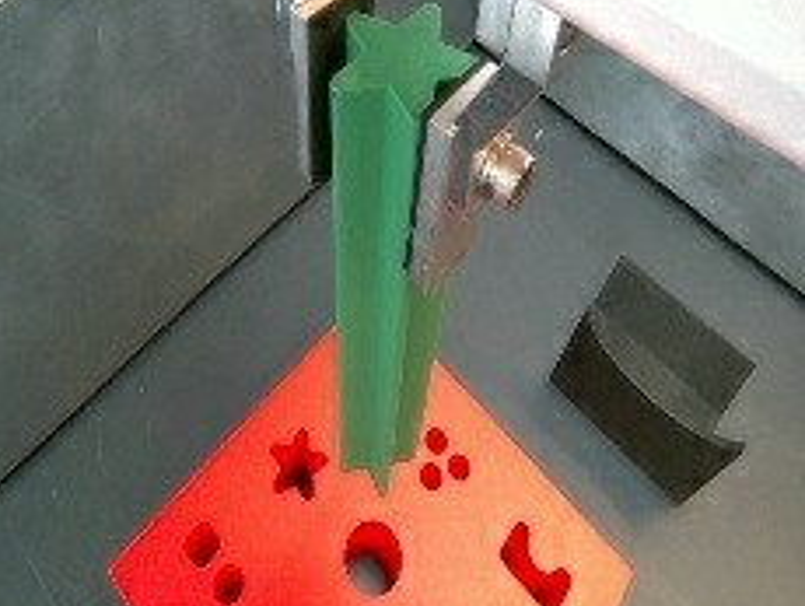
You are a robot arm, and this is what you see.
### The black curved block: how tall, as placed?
approx. 64mm

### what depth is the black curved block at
approx. 460mm

